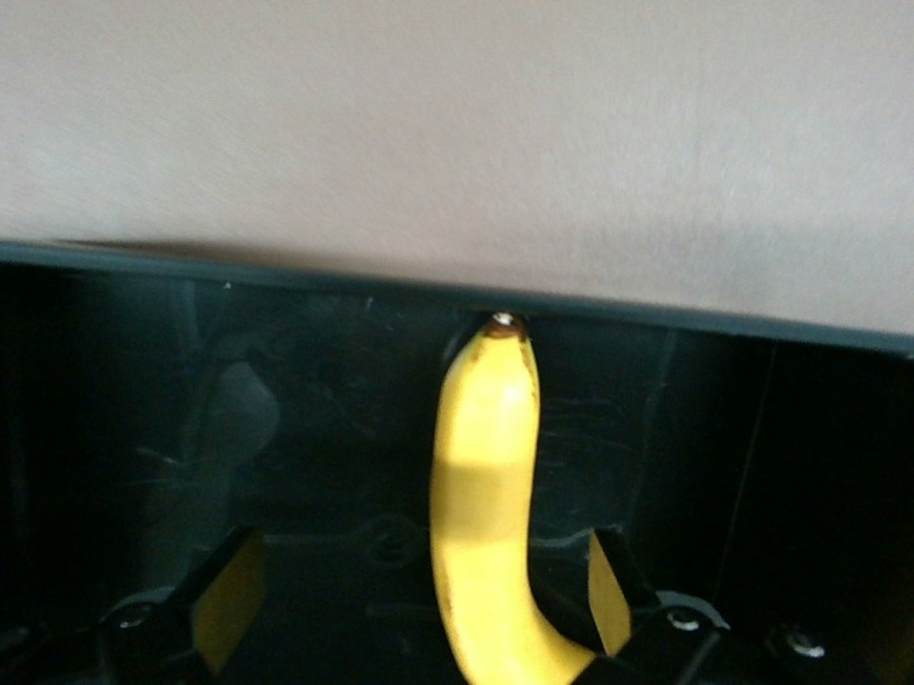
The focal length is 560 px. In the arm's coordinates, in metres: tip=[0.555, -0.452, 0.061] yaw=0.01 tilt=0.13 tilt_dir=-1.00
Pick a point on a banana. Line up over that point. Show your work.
Banana: at (503, 641)
Going straight down, the gripper lands at: (425, 497)
Gap right in the picture: about 0.026 m
Gap up in the picture: about -0.054 m
Picture right, in the arm's axes = (cos(yaw), sin(yaw)) = (cos(0.01), sin(0.01)) = (1.000, 0.010)
Picture up, in the arm's axes = (-sin(yaw), cos(yaw)) = (-0.010, 1.000)
Move = gap right * picture right + gap up * picture up = 0.026 * (1.000, 0.010) + (-0.054) * (-0.010, 1.000) = (0.027, -0.054) m
New position = tip + move = (0.555, -0.452) + (0.027, -0.054) = (0.582, -0.506) m
Distance to move = sqrt(0.027^2 + (-0.054)^2) = 0.060 m
Lined up before the move (within 0.02 m)? 0.060 >= 0.02, so no
